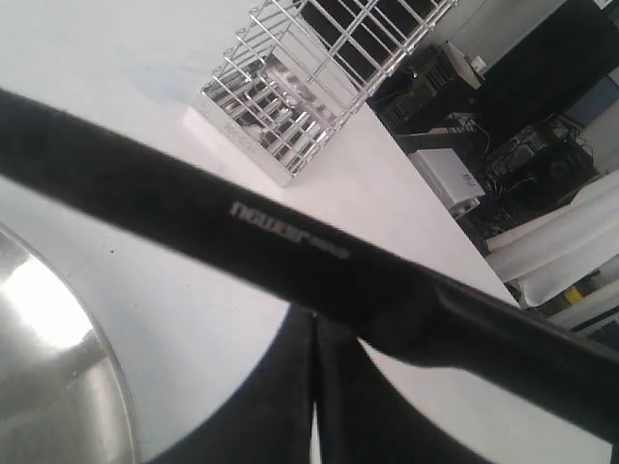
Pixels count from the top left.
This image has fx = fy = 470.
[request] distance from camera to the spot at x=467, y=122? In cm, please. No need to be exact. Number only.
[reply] 342
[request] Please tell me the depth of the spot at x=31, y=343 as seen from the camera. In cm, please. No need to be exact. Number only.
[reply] 20
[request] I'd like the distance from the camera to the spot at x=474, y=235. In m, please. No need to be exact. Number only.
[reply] 2.44
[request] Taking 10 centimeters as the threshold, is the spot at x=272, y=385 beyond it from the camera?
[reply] no
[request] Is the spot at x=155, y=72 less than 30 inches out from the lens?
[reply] yes
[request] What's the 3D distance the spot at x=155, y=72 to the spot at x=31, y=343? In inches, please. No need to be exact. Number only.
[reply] 9
